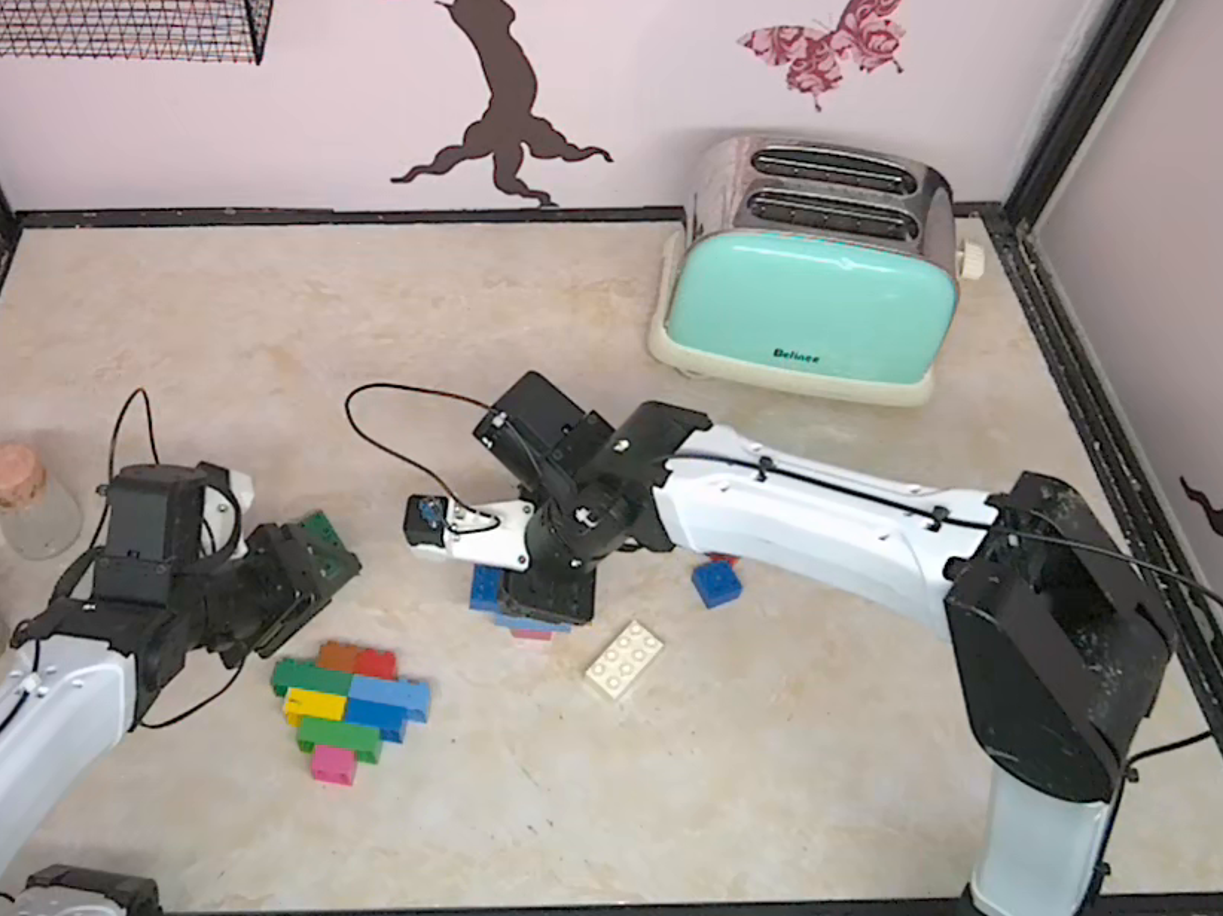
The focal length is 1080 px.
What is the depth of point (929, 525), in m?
0.52
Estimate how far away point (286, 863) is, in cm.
80.6
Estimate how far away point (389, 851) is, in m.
0.81
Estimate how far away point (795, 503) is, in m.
0.57
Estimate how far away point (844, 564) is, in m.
0.55
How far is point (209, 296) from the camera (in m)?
1.17
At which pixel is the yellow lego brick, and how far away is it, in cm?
(298, 705), 85.2 cm
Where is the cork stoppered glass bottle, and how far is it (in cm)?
(37, 512), 91.7 cm
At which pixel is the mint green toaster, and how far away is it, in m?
(826, 268), 0.957 m
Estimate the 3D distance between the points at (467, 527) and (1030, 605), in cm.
38.9
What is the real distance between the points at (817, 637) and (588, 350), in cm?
35.7
